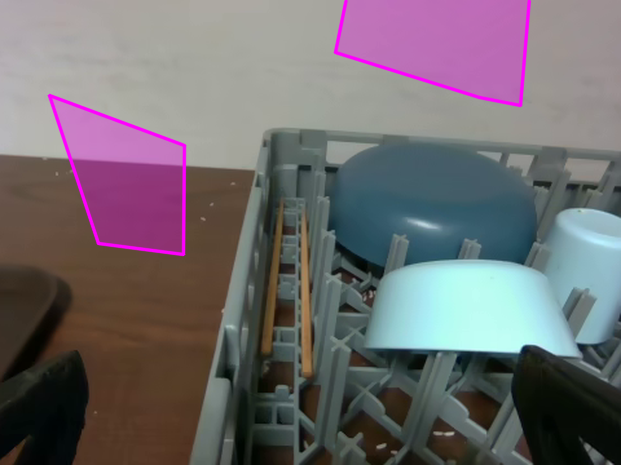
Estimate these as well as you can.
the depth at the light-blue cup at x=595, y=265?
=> 0.300 meters
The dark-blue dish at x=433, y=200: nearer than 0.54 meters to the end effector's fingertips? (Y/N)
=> Y
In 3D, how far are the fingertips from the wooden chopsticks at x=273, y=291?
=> 0.258 meters
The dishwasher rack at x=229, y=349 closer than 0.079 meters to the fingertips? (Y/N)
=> N
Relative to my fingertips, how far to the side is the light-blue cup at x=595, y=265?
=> Right 0.212 meters
